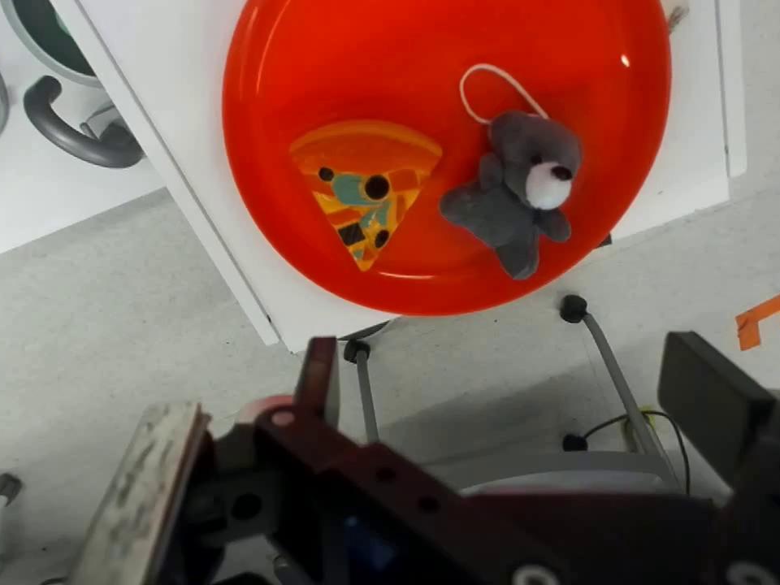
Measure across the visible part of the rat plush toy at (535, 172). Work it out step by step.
True size ≈ 5.8 cm
Endpoints: (477, 238), (571, 132)
Apparent size = √((571 - 477)² + (238 - 132)²) = 142 px
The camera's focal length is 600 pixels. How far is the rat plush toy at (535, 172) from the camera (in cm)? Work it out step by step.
Depth = focal length · true size / apparent size = 600 · 5.8 / 142 = 24.5 cm
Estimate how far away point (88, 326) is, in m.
1.313
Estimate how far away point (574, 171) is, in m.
0.246
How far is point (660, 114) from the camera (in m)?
0.247
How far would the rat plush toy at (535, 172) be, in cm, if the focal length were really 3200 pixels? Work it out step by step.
Depth = focal length · true size / apparent size = 3200 · 5.8 / 142 = 130.7 cm
